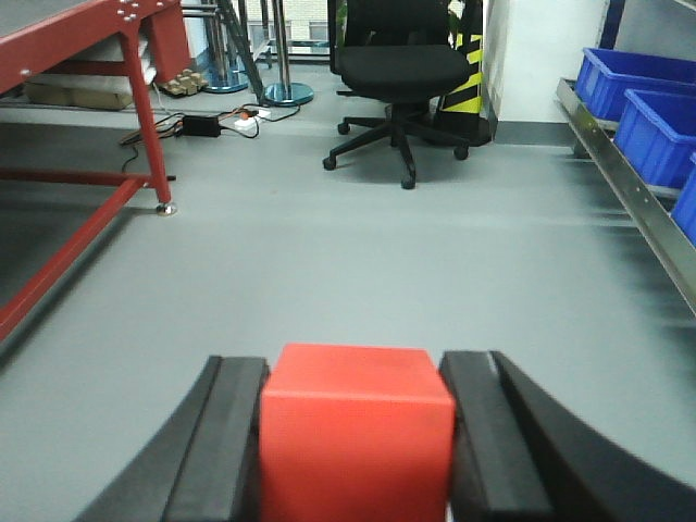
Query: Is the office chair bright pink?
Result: No, it's black.
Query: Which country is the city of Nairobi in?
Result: Nairobi is in Kenya.
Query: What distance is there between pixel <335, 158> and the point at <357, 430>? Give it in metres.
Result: Around 2.26 m.
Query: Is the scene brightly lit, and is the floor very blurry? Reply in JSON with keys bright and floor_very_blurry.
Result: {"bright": true, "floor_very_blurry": false}
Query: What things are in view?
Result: Red block, gripper, swivel chair, red-framed table, plastic bins, metal shelf, cables, metal poles
